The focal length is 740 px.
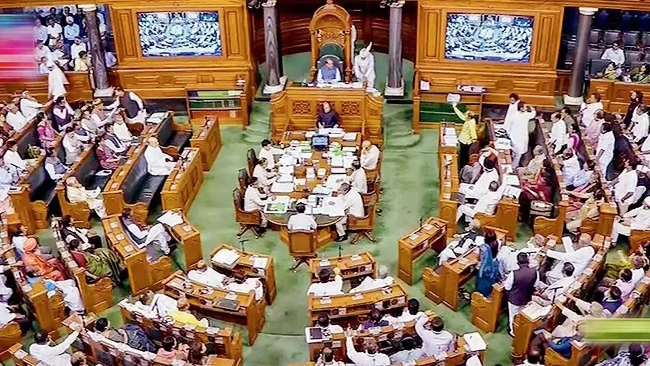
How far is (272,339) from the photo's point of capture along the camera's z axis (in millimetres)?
10609

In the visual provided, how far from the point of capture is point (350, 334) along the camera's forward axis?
9.36 m

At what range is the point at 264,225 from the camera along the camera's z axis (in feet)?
41.9

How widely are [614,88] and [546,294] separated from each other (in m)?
7.51

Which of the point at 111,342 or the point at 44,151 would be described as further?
the point at 44,151

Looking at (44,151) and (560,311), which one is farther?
(44,151)

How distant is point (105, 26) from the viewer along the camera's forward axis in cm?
1769

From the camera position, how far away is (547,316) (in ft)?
31.7

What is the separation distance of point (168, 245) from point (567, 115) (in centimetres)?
777

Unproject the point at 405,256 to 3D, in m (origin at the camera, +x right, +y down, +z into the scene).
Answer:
(1.25, 1.13, 11.39)

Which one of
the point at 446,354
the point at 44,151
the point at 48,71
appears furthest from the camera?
the point at 48,71

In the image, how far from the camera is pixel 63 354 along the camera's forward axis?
9312mm

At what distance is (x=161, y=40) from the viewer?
54.3 feet

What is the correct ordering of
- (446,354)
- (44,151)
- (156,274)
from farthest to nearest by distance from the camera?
(44,151) > (156,274) > (446,354)

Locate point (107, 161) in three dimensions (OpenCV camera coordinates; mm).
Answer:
(-4128, -400, 14047)

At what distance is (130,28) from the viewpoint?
16.4 metres

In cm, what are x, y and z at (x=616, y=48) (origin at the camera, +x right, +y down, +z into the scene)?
(645, -297, 1638)

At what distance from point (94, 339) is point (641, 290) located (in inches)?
283

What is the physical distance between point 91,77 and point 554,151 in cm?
1033

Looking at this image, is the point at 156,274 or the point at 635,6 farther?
the point at 635,6

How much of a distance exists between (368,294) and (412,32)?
9776 mm

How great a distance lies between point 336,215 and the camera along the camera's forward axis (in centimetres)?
1212

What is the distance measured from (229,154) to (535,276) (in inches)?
300
